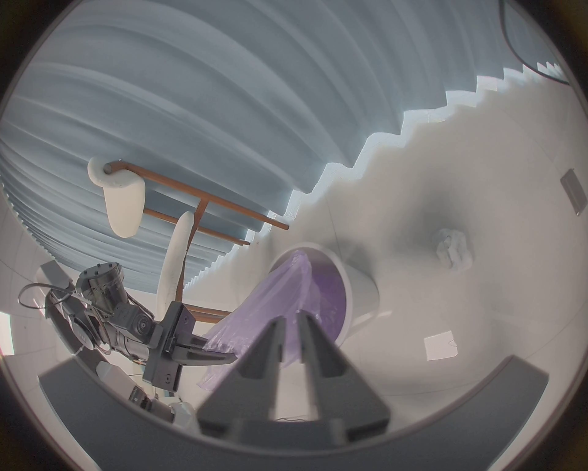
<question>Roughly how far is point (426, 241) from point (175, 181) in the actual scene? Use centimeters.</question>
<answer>They're about 75.7 cm apart.</answer>
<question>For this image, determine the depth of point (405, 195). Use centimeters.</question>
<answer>About 40.6 cm from the camera.</answer>
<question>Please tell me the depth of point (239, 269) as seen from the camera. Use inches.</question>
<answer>Close to 38.7 in.</answer>
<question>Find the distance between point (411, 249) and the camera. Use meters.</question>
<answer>It's 0.362 m away.</answer>
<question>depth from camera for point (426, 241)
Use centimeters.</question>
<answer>Somewhere near 33.7 cm.</answer>
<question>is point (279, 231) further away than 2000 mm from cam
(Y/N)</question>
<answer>N</answer>
